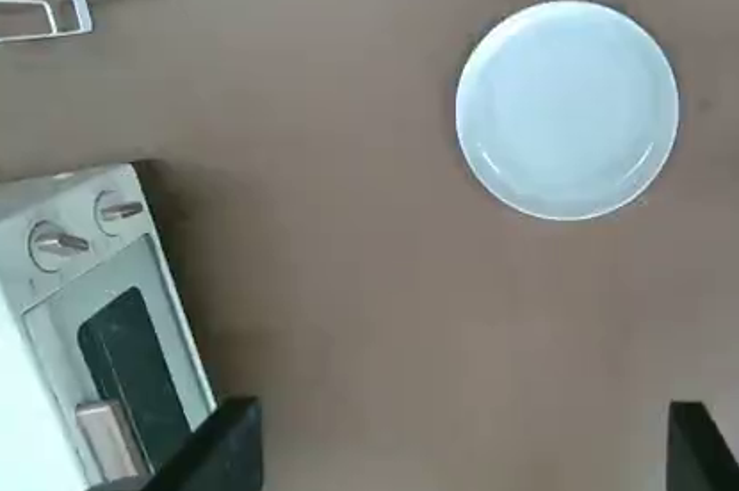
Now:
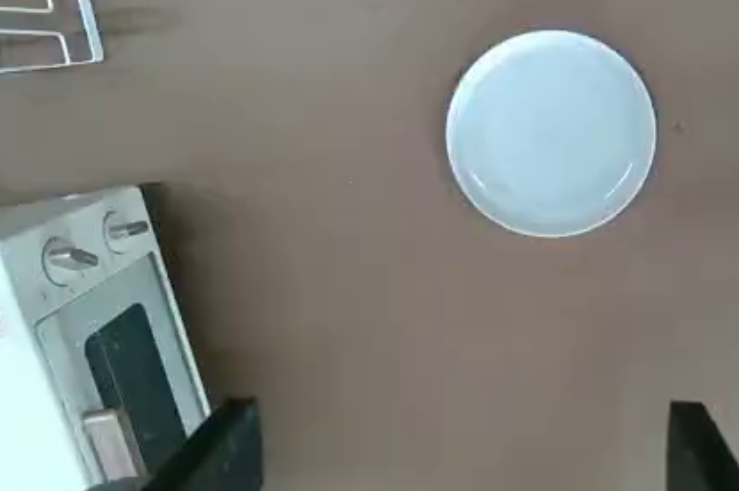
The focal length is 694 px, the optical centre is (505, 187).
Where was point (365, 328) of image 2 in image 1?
[371, 311]
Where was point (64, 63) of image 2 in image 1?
[51, 33]
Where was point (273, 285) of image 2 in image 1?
[275, 267]
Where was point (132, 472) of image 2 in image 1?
[131, 470]
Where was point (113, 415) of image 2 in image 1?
[108, 407]
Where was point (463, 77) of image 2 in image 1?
[474, 52]
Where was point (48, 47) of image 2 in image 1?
[34, 16]
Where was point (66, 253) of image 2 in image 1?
[54, 239]
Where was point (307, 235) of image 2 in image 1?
[309, 216]
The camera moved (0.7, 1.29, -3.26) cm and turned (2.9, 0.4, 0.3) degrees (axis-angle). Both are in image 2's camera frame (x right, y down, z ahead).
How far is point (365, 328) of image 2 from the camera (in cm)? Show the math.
Match in image 1: (371, 311)
Lens distortion: small
With the camera's turn undone = (371, 311) rotated by (-2.9, -0.4, -0.3) degrees = (365, 349)
Shift in y = 349 - 328 = 21 px
Pixels from centre = 349 - 187 = 162 px
Depth = (focal length × move down - pixels from centre × move ahead) / shift = (694 × 1.29 - 162 × (-3.26)) / 21 = (895.26 - (-528.12)) / 21 = 1423.38 / 21 = 67.8 cm
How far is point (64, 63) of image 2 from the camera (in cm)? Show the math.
Match in image 1: (51, 33)
Lens distortion: small
With the camera's turn undone = (51, 33) rotated by (-2.9, -0.4, -0.3) degrees = (48, 71)
Shift in x = 48 - 64 = -16 px
Pixels from centre = 48 - 505 = -457 px
Depth = (focal length × move right - pixels from centre × move ahead) / shift = (694 × 0.7 - (-457) × (-3.26)) / (-16) = (485.8 - 1489.82) / (-16) = -1004.02 / (-16) = 62.8 cm
